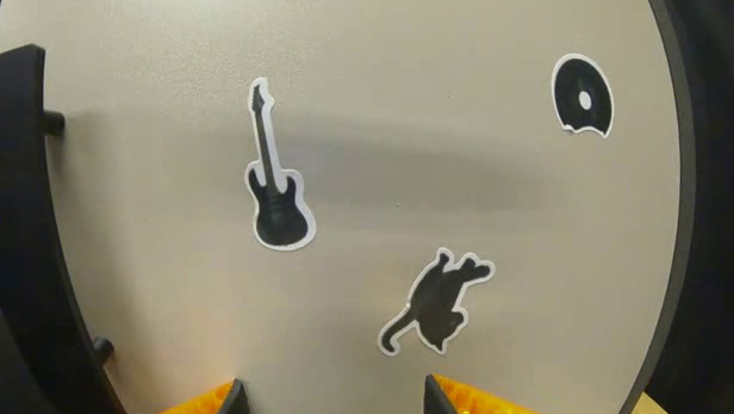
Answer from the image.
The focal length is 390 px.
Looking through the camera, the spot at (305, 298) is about 140mm away.
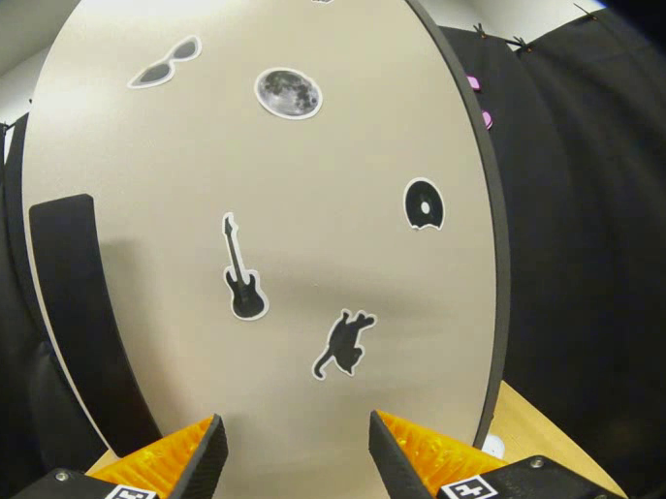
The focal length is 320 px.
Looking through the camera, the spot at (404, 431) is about 113mm away.
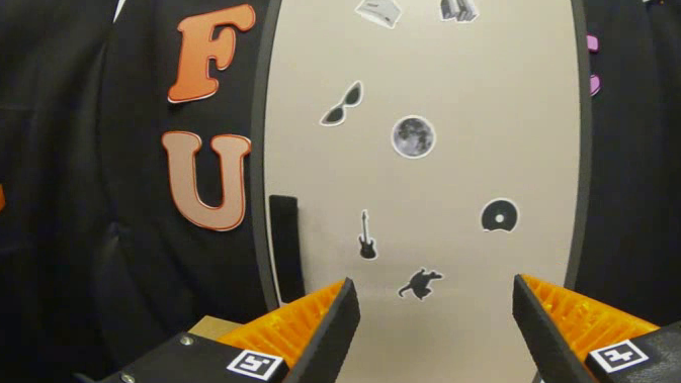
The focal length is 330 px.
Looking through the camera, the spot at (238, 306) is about 1013mm away.
